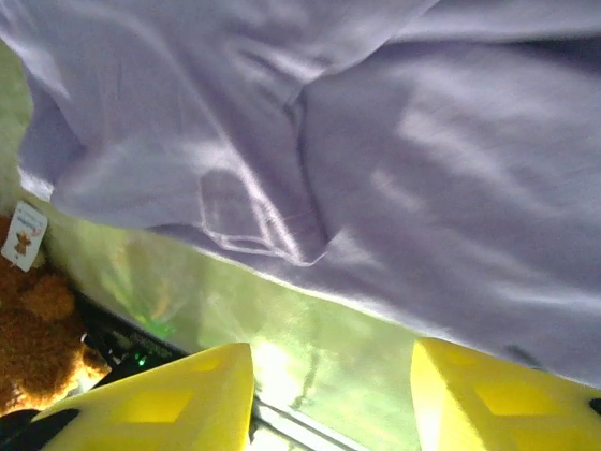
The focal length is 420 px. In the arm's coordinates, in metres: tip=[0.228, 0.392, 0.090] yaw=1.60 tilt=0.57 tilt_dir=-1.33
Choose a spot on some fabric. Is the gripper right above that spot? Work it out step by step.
Fabric: at (409, 128)
Where the gripper would land: (445, 200)
Gap right in the image ≈ -0.015 m
Gap up in the image ≈ 0.024 m
Image right, in the arm's axes = (cos(yaw), sin(yaw)) = (cos(1.60), sin(1.60)) = (-0.029, 1.000)
Image up, in the arm's axes = (-sin(yaw), cos(yaw)) = (-1.000, -0.029)
Move = gap right × image right + gap up × image up = -0.015 × (-0.029, 1.000) + 0.024 × (-1.000, -0.029) = (-0.024, -0.016) m
Target = tip + move = (0.228, 0.392) + (-0.024, -0.016) = (0.204, 0.376) m
Length of the move = √((-0.024)² + (-0.016)²) = 0.029 m
Lined up (within 0.02 m)? 0.029 ≥ 0.02, so no
